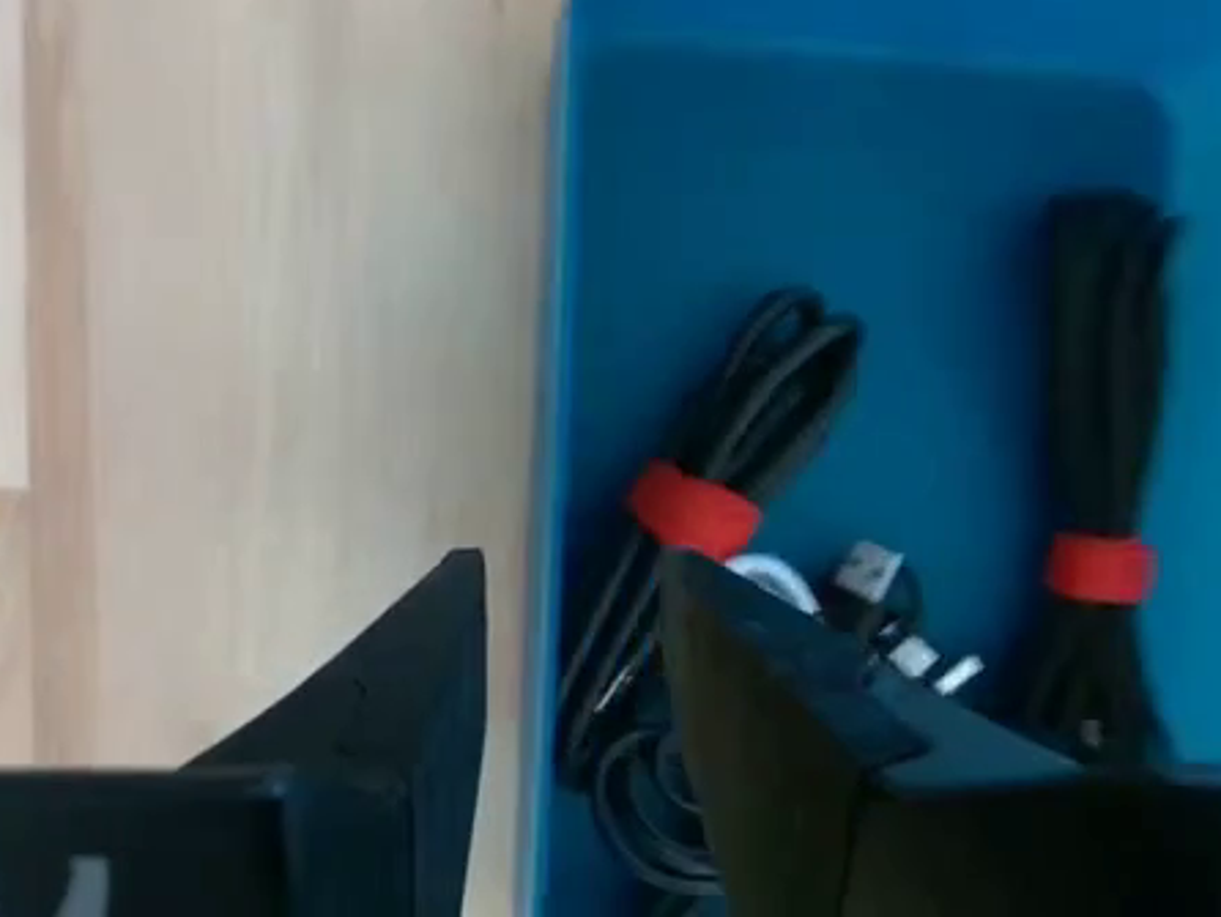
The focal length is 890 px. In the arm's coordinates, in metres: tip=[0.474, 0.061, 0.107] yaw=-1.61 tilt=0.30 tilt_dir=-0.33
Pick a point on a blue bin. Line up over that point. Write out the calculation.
Blue bin: pixel (839, 94)
Spot straight below the gripper: (508, 475)
Gap right in the image ≈ 0.080 m
Gap up in the image ≈ 0.092 m
Image right, in the arm's axes = (cos(yaw), sin(yaw)) = (cos(-1.61), sin(-1.61)) = (-0.039, -0.999)
Image up, in the arm's axes = (-sin(yaw), cos(yaw)) = (0.999, -0.039)
Move = gap right * image right + gap up * image up = 0.080 * (-0.039, -0.999) + 0.092 * (0.999, -0.039) = (0.089, -0.084) m
Target = tip + move = (0.474, 0.061) + (0.089, -0.084) = (0.563, -0.023) m
Distance to move = sqrt(0.089^2 + (-0.084)^2) = 0.122 m
Lined up before the move (within 0.02 m)? 0.122 >= 0.02, so no
